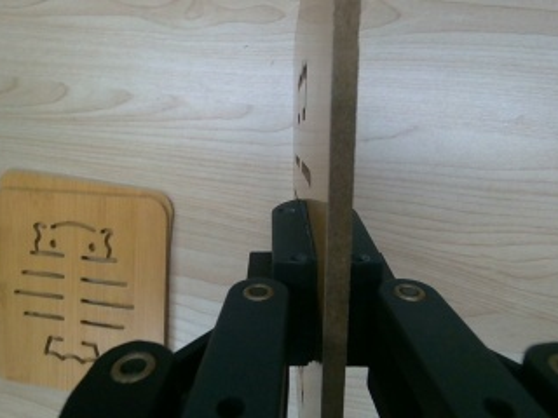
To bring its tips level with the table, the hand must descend 11.7 cm.
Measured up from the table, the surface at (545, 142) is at 0.0 cm.
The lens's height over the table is 22.8 cm.
